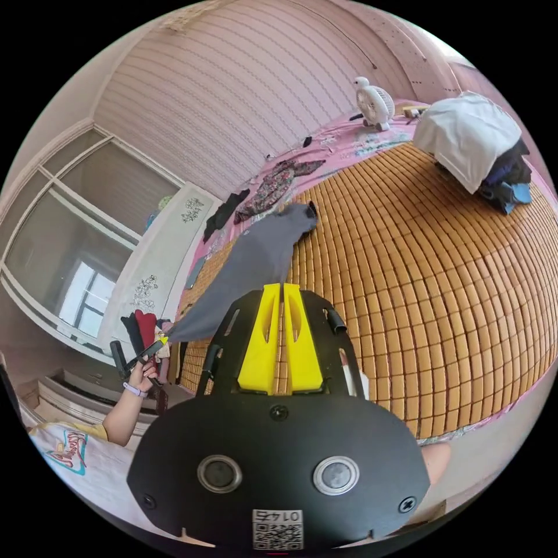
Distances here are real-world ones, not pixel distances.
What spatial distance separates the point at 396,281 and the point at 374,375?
0.473ft

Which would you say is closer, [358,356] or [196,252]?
[358,356]

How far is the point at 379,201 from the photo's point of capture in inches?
11.72

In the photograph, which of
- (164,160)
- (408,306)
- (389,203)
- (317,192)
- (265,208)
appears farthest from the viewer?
(164,160)

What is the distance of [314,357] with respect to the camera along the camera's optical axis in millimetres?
66

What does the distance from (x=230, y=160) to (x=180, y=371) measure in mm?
1573

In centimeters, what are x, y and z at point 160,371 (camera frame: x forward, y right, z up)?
(51.7, -50.5, -36.3)

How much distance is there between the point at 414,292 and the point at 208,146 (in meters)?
1.650

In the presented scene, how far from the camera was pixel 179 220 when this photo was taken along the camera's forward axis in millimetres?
1117

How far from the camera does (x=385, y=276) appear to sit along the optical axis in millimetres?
232

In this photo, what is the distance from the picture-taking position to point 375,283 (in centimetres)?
23.8

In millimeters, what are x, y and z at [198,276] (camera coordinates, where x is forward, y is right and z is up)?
(885, -478, 47)

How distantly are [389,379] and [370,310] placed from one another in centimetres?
10.7

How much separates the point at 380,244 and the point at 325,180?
0.353 m

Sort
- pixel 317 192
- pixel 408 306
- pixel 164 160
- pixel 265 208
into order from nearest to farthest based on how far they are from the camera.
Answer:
1. pixel 408 306
2. pixel 317 192
3. pixel 265 208
4. pixel 164 160

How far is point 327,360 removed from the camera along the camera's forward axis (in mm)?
65

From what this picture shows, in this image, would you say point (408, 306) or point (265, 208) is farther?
point (265, 208)

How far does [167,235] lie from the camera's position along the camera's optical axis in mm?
1016

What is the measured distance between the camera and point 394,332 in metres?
0.188

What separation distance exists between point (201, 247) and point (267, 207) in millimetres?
734

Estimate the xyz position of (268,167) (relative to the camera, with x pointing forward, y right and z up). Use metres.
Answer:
(1.028, -0.087, 0.878)

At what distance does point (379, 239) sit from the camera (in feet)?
0.873

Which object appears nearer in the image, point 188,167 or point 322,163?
point 322,163
